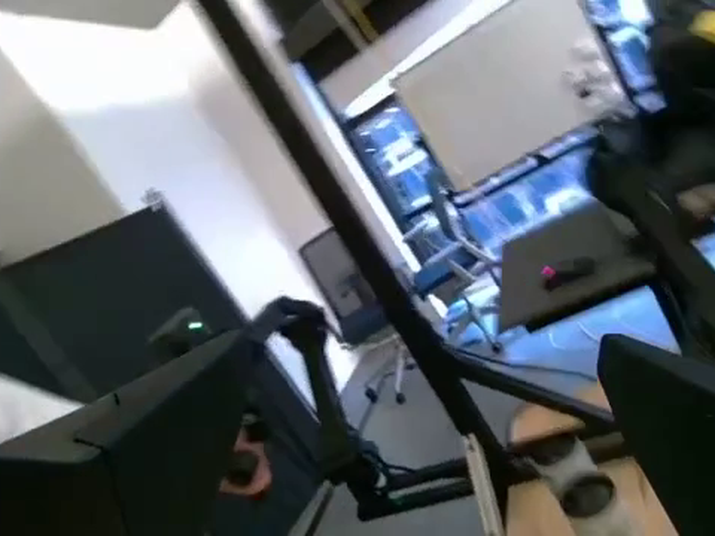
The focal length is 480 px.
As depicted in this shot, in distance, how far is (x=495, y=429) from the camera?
0.869 m

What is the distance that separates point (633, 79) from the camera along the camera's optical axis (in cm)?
281.4

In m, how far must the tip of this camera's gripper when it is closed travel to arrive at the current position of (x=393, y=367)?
3.584

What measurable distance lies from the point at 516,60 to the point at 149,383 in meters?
3.182

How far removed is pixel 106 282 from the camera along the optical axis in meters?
2.204

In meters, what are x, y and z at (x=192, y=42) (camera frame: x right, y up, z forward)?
(-1.155, 1.593, 3.470)

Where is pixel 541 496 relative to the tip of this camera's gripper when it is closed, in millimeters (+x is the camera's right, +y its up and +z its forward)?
(243, -306, 555)

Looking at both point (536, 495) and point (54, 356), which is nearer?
point (536, 495)

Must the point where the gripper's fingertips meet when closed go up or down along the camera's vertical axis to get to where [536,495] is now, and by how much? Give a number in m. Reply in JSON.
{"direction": "down", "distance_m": 0.307}

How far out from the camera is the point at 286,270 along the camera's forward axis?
3.452 metres

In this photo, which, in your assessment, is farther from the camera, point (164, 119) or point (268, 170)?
point (268, 170)

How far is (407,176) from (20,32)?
95.35 inches

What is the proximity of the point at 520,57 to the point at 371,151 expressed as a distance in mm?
1302

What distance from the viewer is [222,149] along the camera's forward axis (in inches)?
136.96

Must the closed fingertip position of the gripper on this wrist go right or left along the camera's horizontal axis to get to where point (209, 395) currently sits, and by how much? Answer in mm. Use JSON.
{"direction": "left", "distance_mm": 44}

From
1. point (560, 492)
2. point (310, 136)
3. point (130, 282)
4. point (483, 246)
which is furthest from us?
point (483, 246)

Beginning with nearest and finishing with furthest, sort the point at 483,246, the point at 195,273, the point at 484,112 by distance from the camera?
the point at 195,273 < the point at 484,112 < the point at 483,246

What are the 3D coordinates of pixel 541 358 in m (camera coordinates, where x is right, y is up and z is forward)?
(1.026, -0.502, 2.615)

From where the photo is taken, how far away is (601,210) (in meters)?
1.310

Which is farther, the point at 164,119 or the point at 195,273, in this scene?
the point at 164,119

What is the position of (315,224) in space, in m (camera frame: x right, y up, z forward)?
(-0.305, 0.324, 3.587)

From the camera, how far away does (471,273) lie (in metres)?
2.990

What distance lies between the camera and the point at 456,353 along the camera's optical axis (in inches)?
26.67

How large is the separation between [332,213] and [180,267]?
83.91 inches

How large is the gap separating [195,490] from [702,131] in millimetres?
429

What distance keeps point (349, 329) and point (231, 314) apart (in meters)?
0.945

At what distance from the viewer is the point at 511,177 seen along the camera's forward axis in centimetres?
327.3
